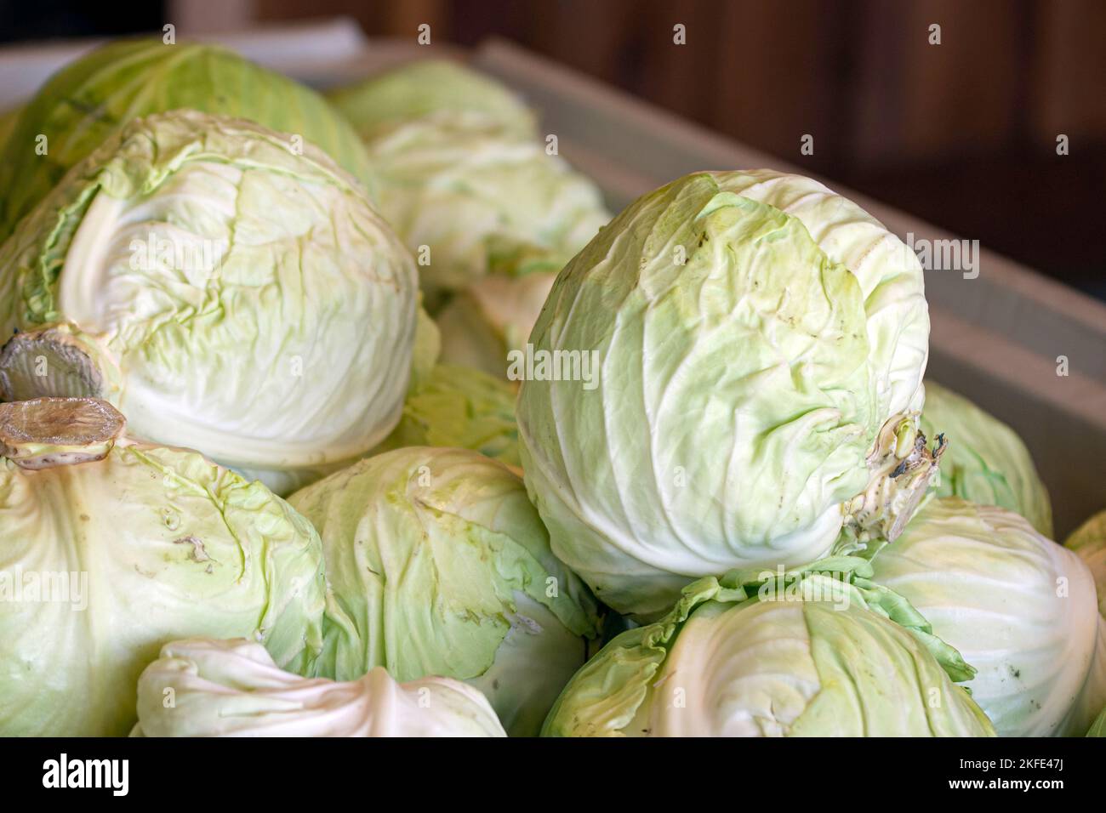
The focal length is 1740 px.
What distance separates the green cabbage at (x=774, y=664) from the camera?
About 69.8 cm
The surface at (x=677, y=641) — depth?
About 72.5 cm
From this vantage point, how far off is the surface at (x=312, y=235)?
About 84.8 cm
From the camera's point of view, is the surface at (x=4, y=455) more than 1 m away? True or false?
False
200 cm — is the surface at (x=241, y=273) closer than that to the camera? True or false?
True
